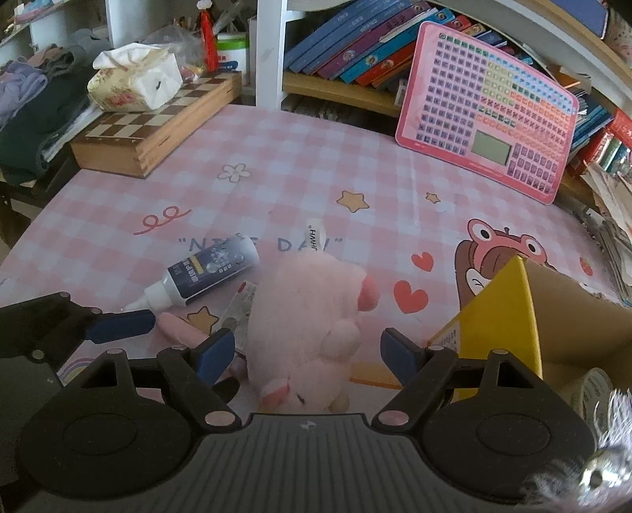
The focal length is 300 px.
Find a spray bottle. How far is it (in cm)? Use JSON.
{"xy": [209, 276], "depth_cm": 21.0}
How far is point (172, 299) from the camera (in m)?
0.201
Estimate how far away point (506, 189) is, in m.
0.382
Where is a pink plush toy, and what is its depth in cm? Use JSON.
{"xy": [308, 315], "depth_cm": 15.6}
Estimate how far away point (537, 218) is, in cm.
35.3
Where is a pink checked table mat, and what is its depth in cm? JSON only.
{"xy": [276, 157], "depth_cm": 35.1}
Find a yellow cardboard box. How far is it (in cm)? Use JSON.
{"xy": [509, 315], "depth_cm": 12.5}
